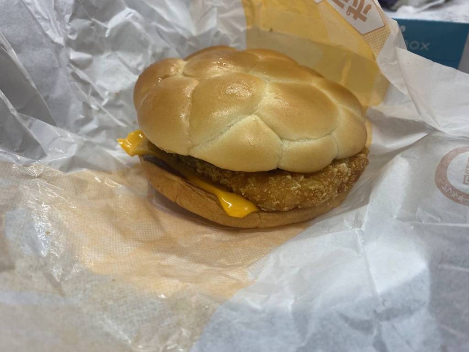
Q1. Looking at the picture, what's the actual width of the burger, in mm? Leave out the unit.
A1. 103

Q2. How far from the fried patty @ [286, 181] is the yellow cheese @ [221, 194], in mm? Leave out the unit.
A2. 29

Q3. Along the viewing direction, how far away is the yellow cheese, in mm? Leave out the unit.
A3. 279

